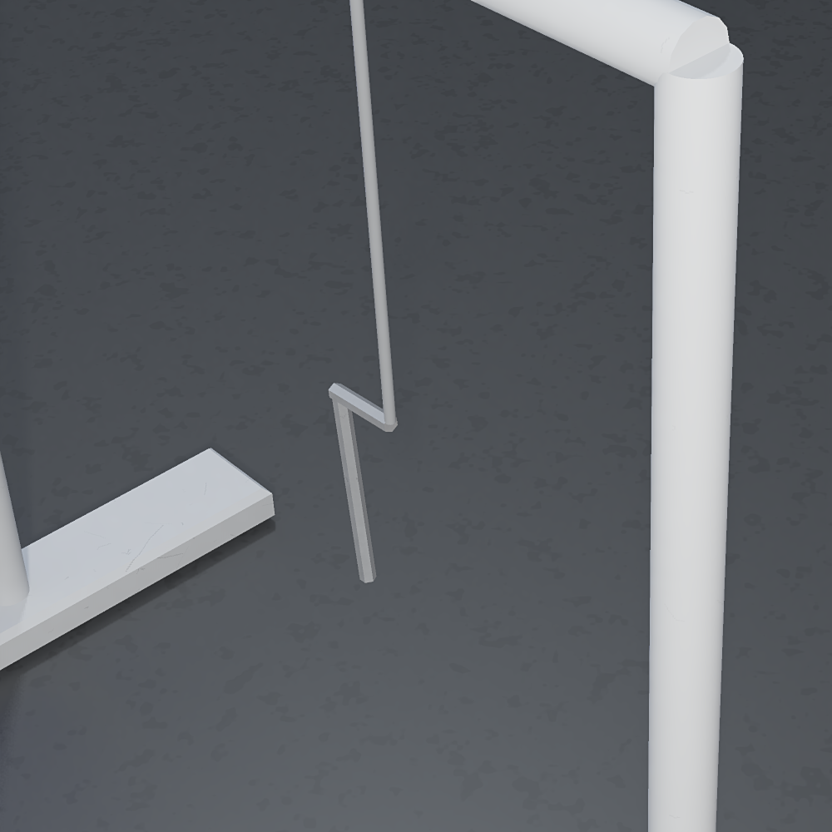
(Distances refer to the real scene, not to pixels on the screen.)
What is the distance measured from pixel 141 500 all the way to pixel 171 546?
0.022 m

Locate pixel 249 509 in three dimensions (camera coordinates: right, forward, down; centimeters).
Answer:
(-4.8, 63.9, 2.7)

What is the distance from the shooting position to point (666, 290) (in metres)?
0.314

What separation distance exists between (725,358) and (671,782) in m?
0.086

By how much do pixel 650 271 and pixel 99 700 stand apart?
0.253m

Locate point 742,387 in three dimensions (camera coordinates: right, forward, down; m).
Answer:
(0.101, 0.687, -0.009)

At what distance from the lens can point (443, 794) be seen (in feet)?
1.831

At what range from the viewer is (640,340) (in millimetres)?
710

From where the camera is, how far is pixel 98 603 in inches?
24.21

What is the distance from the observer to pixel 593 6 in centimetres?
30.1

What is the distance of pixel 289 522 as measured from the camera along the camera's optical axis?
2.123 ft

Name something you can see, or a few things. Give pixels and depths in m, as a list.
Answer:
- hex key [352,468]: 0.422 m

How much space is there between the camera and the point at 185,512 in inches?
24.99

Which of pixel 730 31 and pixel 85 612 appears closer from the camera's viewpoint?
pixel 85 612

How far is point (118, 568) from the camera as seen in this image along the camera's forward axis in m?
0.617

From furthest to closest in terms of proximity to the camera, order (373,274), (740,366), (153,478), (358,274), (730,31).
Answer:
(730,31)
(358,274)
(740,366)
(153,478)
(373,274)

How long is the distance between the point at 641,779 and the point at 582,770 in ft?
0.049

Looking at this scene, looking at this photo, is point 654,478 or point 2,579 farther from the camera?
point 2,579
